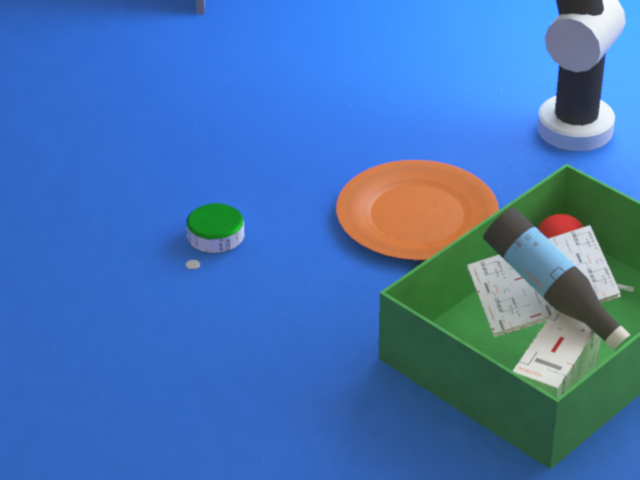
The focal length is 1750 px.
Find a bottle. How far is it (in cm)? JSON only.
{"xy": [552, 274], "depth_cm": 229.5}
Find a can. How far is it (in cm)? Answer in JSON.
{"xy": [215, 228], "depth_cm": 257.3}
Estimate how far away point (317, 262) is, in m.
2.565
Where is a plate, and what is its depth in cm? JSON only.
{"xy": [413, 207], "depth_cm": 265.9}
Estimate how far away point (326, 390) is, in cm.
235.5
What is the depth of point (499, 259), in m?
2.406
